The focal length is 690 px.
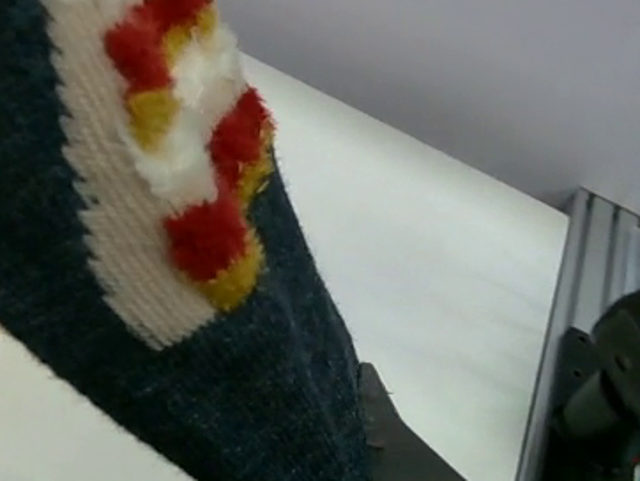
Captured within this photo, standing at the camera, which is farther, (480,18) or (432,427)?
(480,18)

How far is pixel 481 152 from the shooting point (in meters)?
0.73

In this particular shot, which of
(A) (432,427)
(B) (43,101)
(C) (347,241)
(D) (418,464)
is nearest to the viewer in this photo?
(B) (43,101)

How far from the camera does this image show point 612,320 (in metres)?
0.42

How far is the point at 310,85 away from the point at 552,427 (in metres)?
0.41

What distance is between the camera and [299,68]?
75.4cm

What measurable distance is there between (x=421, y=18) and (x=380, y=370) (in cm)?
36.3

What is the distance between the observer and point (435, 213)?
0.63m

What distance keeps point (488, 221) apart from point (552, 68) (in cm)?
15.9

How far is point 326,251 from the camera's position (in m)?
0.56

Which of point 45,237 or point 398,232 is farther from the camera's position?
point 398,232

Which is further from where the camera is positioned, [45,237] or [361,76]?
[361,76]

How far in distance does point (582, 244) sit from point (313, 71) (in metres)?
0.33

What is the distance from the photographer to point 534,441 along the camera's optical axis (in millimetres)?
480

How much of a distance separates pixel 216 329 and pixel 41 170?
0.059 ft

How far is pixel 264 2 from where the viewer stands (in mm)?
726

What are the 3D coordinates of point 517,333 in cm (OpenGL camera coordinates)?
(16.1, -7.6, -55.5)

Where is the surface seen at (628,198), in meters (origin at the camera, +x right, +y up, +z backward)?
(0.318, 0.043, -0.707)

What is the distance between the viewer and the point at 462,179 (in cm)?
67.9

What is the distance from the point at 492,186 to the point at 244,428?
655 mm

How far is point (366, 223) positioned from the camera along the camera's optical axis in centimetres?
59.4

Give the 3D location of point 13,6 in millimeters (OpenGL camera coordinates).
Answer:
(-20, 15, -47)

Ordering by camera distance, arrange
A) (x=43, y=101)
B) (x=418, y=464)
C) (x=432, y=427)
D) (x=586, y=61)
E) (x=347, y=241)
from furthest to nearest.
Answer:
(x=586, y=61) > (x=347, y=241) > (x=432, y=427) > (x=418, y=464) > (x=43, y=101)
